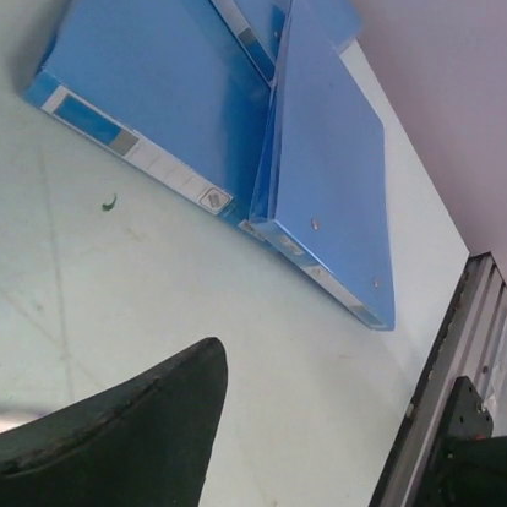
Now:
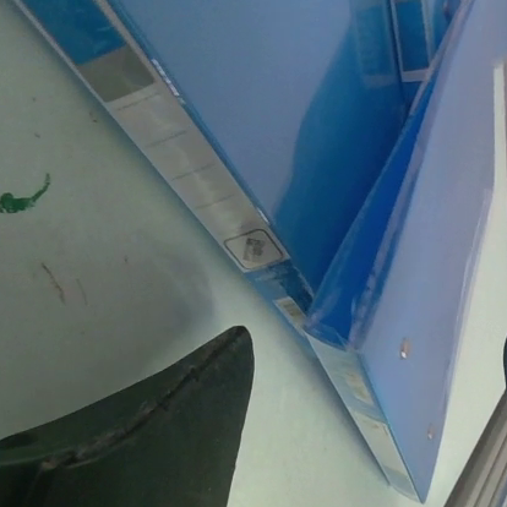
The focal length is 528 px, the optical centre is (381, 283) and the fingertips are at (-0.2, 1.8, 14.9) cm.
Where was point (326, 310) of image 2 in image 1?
[255, 210]
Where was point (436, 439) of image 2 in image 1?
[386, 287]
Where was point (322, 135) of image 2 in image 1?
[230, 134]
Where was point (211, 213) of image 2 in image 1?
[185, 189]
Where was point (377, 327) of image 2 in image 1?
[283, 208]
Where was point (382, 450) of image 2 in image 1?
[336, 290]
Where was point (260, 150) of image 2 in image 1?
[200, 151]
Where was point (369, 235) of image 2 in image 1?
[267, 163]
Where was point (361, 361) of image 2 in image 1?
[280, 227]
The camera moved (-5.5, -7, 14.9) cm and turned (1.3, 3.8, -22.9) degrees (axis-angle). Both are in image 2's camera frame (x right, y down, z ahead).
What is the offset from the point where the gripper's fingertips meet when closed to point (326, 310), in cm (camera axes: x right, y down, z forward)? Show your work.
Match in image 1: (255, 210)
Lens distortion: small
With the camera's turn undone = (255, 210) rotated by (-1.3, -3.8, 22.9) degrees = (256, 170)
Parallax in y = 170 - 310 = -140 px
Pixels from centre = 170 - 283 = -113 px
Depth = (focal length · move down - pixels from centre · move ahead) / parallax = (528 · (-7) - (-113) · 14.9) / (-140) = (-3696 - (-1683.7)) / (-140) = -2012.3 / (-140) = 14.4 cm
Right of the camera = (x - centre x) · depth / focal length = (326 - 381) · 14.4 / 528 = -1.5 cm
Down from the camera = (y - centre y) · depth / focal length = (310 - 283) · 14.4 / 528 = 0.7 cm
Offset = (right, down, depth) - fingertips = (-1.5, 0.7, 14.4) - (-0.2, 1.8, 14.9) = (-1.3, -1.1, -0.5) cm
Between the fingers? maybe
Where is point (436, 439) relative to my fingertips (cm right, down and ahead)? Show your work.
Match in image 1: (386, 287)
Lens distortion: small
With the camera's turn undone = (386, 287) rotated by (-1.3, -3.8, 22.9) degrees = (348, 293)
Parallax in y = 293 - 439 = -146 px
Pixels from centre = 293 - 283 = 10 px
Depth = (focal length · move down - pixels from centre · move ahead) / parallax = (528 · (-7) - 10 · 14.9) / (-146) = (-3696 - 149) / (-146) = -3845 / (-146) = 26.3 cm
Right of the camera = (x - centre x) · depth / focal length = (436 - 381) · 26.3 / 528 = 2.7 cm
Down from the camera = (y - centre y) · depth / focal length = (439 - 283) · 26.3 / 528 = 7.8 cm
Offset = (right, down, depth) - fingertips = (2.7, 7.8, 26.3) - (-0.2, 1.8, 14.9) = (2.9, 6.0, 11.4) cm
Between the fingers? no
